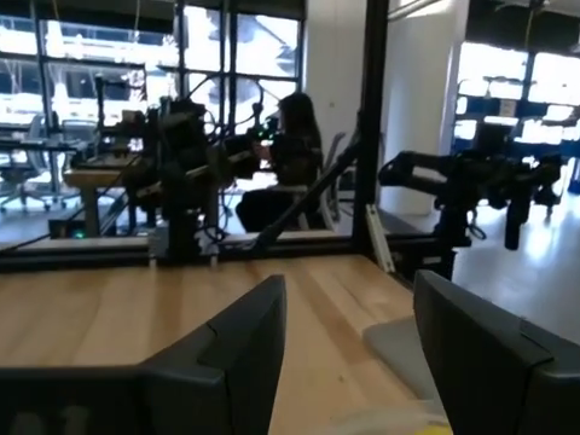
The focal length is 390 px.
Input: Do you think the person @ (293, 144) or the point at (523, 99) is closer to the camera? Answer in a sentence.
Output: The person @ (293, 144) and the point at (523, 99) differ in depth, and the closer of them is the person @ (293, 144).
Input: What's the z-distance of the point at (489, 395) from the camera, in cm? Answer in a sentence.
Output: Along the camera's viewing axis, the point at (489, 395) is 6.6 centimeters out.
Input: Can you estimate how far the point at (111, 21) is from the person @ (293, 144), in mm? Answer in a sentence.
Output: The segment joining the person @ (293, 144) and the point at (111, 21) has a length of 3113 millimeters.
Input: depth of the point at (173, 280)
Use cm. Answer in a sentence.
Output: Relative to the camera, the point at (173, 280) sits at a depth of 68.4 centimeters.
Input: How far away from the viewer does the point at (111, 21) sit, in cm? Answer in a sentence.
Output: The point at (111, 21) lies at roughly 417.5 centimeters from the camera.
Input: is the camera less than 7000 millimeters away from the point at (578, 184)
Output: Yes
